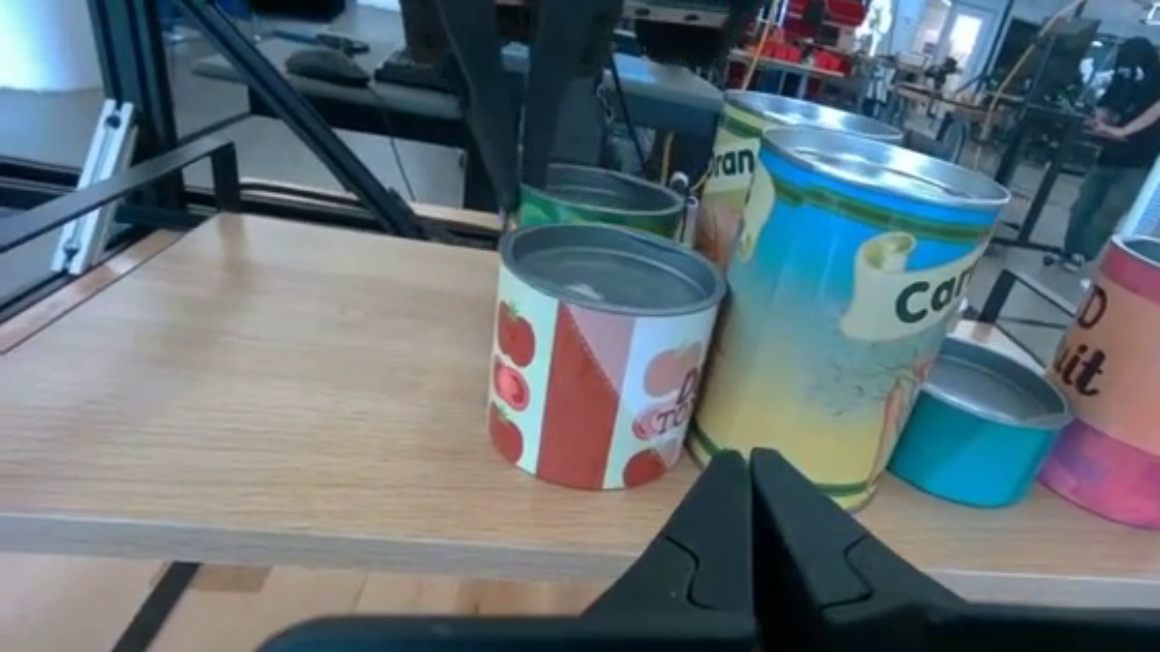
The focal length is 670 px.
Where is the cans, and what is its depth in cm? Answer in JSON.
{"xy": [601, 375], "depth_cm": 17.5}
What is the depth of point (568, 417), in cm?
18.2
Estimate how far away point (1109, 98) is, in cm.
376.4
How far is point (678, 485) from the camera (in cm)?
20.3
